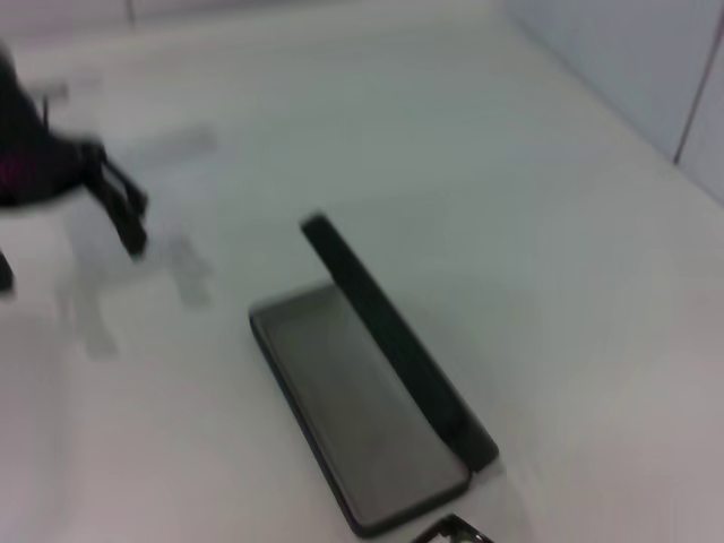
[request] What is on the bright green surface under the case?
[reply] The surface is white or pale grey rather than bright green, and a dark grey rectangular case is on it.
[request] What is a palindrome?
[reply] A palindrome is a word or phrase that reads the same forwards and backwards, such as "level".
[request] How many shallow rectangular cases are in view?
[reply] There is one shallow rectangular case.
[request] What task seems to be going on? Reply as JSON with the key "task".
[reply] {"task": "handling a shallow rectangular case on a white surface, perhaps opening or closing it"}
[request] Out of point <588, 101> and point <319, 317>, which is closer in?
[reply] It looks like point <319, 317> is nearer.
[request] Is the case at <373, 396> nearer the camera than point <300, 35> is? True or false?
[reply] true
[request] What's the distance from my viewpoint to point <277, 447>? Round it.
[reply] Close to 38 centimetres.
